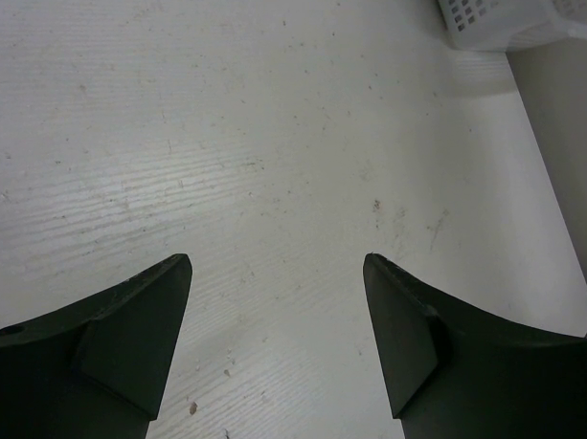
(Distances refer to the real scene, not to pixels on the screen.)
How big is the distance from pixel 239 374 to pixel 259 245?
7.6 centimetres

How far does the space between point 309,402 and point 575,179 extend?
1.830 feet

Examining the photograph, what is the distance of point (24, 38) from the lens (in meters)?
0.18

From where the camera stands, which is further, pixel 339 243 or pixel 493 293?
pixel 493 293

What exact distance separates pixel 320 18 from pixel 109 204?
0.23 metres

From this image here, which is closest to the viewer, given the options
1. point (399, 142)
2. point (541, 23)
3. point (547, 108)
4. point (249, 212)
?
point (249, 212)

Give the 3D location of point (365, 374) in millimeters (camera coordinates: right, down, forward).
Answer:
(51, 111, 266)

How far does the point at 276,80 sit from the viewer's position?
269 millimetres

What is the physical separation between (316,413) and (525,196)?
40.7 cm

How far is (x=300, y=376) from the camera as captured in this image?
0.23 metres

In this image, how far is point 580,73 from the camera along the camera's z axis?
1.750 ft

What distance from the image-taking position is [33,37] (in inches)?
7.15

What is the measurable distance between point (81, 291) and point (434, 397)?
0.16m

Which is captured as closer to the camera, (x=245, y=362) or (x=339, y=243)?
(x=245, y=362)

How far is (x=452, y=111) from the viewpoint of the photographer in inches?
16.27

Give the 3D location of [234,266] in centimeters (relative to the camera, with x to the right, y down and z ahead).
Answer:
(-3.5, 2.8, 22.2)

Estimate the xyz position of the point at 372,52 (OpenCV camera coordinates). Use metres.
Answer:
(0.073, -0.155, 0.345)

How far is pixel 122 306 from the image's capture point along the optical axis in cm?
9.0

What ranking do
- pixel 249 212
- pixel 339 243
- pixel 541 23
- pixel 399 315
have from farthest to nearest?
pixel 541 23 → pixel 339 243 → pixel 249 212 → pixel 399 315

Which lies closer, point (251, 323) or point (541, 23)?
point (251, 323)

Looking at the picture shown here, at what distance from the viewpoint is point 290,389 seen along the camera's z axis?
228 millimetres

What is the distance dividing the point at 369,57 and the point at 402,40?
2.67 inches

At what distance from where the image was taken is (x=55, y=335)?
6.9cm
